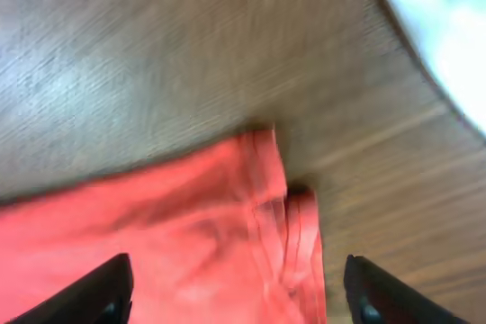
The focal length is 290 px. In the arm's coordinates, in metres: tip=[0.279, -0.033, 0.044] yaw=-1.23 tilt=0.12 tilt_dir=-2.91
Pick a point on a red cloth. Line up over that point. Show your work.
Red cloth: at (218, 238)
Going straight down, the gripper lands at: (246, 175)
Offset right in the image ≈ -0.016 m
Offset up in the image ≈ -0.047 m
Image right, in the arm's axes = (cos(yaw), sin(yaw)) = (cos(-1.23), sin(-1.23)) = (0.334, -0.942)
Image up, in the arm's axes = (-sin(yaw), cos(yaw)) = (0.942, 0.334)
Move = offset right * image right + offset up * image up = -0.016 * (0.334, -0.942) + (-0.047) * (0.942, 0.334) = (-0.050, -0.001) m
New position = tip + move = (0.279, -0.033) + (-0.050, -0.001) = (0.229, -0.034) m
Distance to move = sqrt((-0.050)^2 + (-0.001)^2) = 0.050 m
Lined up to begin with (within 0.02 m)? 0.050 >= 0.02, so no
